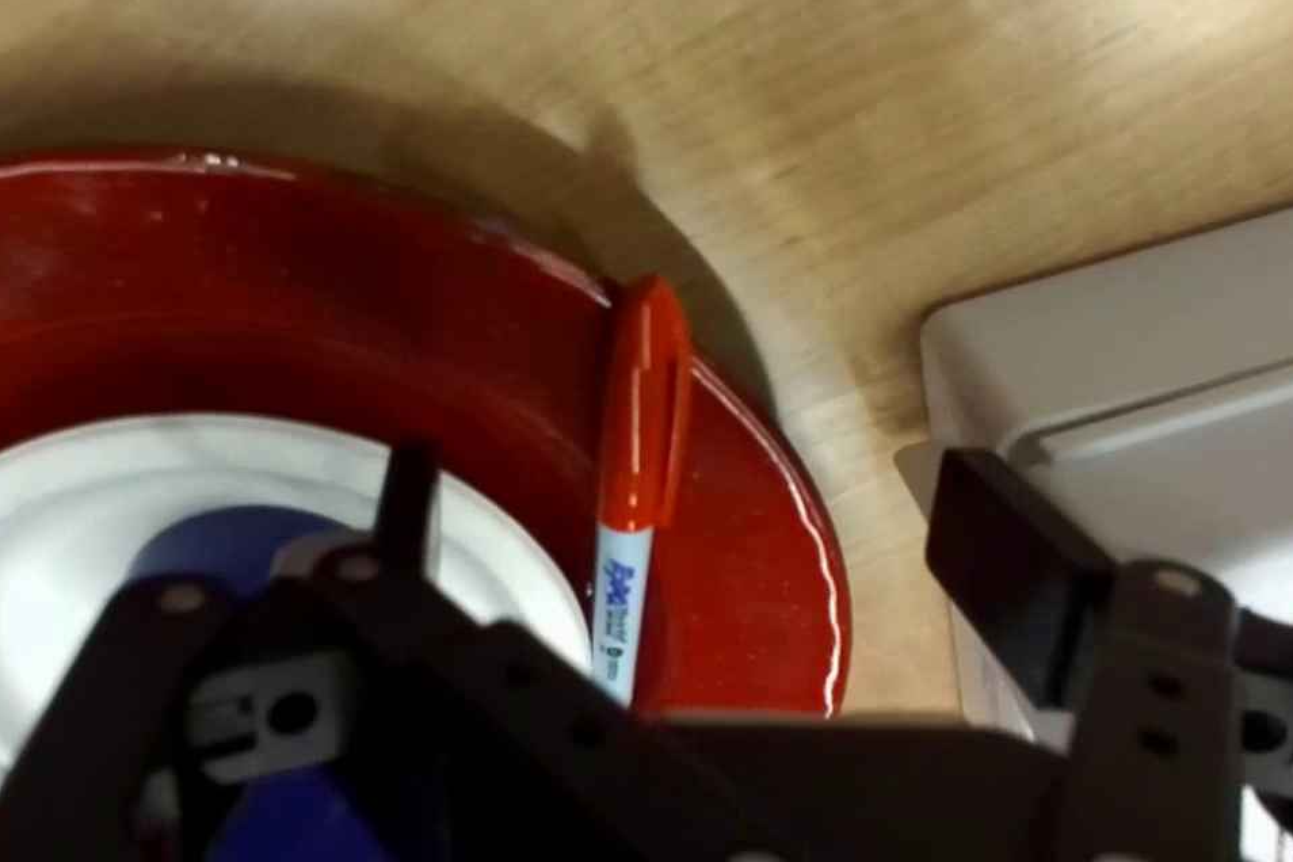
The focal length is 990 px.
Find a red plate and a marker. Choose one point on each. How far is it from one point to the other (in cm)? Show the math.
Red plate: pixel (48, 251), depth ~ 15.2 cm
Marker: pixel (633, 484), depth ~ 17.2 cm
Difference in the image plane ~ 10.0 cm
Depth difference = 17.2 - 15.2 = 2.0 cm
Straight-line distance = sqrt(difference in the image plane**2 + depth difference**2) = sqrt(10.0**2 + 2.0**2) = 10.2 cm
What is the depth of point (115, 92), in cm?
15.9
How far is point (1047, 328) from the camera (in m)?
0.168
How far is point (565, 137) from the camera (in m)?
0.165
